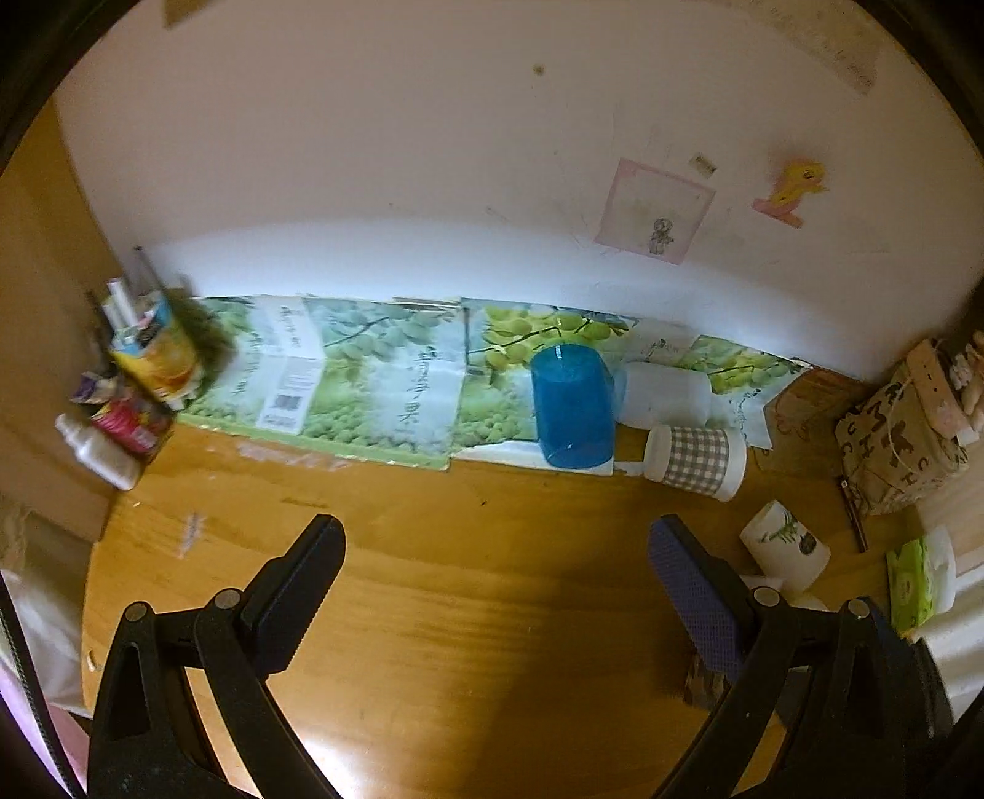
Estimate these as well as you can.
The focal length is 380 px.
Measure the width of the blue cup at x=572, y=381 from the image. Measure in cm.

roughly 7.0 cm

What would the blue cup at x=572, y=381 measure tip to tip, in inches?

roughly 4.4 in

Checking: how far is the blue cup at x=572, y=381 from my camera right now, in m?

roughly 0.325 m

